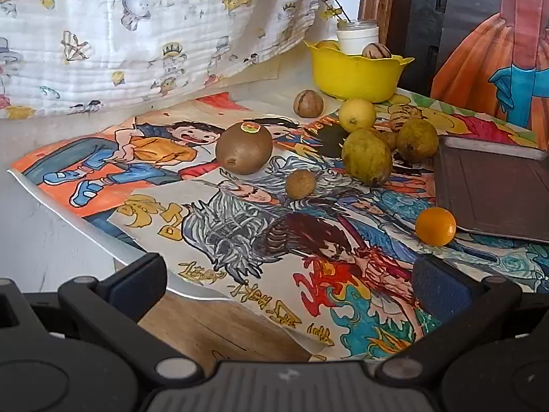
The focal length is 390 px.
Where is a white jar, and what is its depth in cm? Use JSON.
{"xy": [359, 33], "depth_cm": 67.8}
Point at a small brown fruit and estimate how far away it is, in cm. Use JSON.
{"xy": [307, 104], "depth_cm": 59.7}
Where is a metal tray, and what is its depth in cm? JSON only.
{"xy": [498, 190], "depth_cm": 41.6}
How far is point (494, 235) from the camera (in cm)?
30.8
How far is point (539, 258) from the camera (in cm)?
28.4
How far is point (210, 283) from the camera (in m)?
0.206
